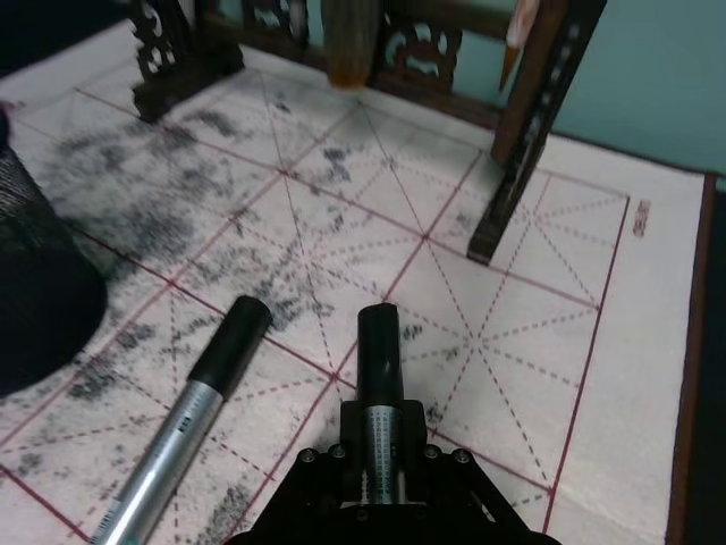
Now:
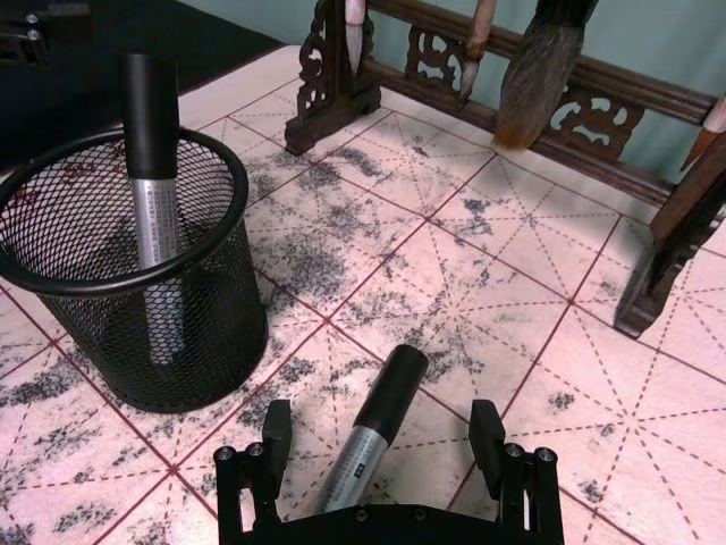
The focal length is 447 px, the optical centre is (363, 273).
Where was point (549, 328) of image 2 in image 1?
[401, 265]
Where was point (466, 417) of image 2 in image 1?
[312, 359]
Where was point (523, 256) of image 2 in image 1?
[380, 198]
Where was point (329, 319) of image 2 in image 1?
[173, 282]
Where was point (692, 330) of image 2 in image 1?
[540, 251]
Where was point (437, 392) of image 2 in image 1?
[283, 339]
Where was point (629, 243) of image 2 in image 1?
[487, 176]
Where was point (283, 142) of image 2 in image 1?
[135, 111]
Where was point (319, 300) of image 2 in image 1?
[164, 264]
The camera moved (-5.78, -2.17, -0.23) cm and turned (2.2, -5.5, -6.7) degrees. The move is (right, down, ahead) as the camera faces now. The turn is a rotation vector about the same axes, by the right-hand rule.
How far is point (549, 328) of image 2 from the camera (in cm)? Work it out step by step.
Same point in image 1: (401, 265)
Lens distortion: small
With the camera's turn undone = (401, 265) rotated by (-2.2, 5.5, 6.7) degrees = (444, 289)
Parallax in x = 444 - 549 = -105 px
Pixels from centre = 444 - 363 = 81 px
Depth = (focal length · move right - pixels from centre · move ahead) / parallax = (447 · (-5.78) - 81 · (-0.23)) / (-105) = (-2583.66 - (-18.63)) / (-105) = -2565.03 / (-105) = 24.4 cm
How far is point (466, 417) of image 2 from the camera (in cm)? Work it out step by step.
Same point in image 1: (312, 359)
Lens distortion: small
With the camera's turn undone = (312, 359) rotated by (-2.2, 5.5, 6.7) degrees = (344, 372)
Parallax in x = 344 - 466 = -122 px
Pixels from centre = 344 - 363 = -19 px
Depth = (focal length · move right - pixels from centre · move ahead) / parallax = (447 · (-5.78) - (-19) · (-0.23)) / (-122) = (-2583.66 - 4.37) / (-122) = -2588.03 / (-122) = 21.2 cm
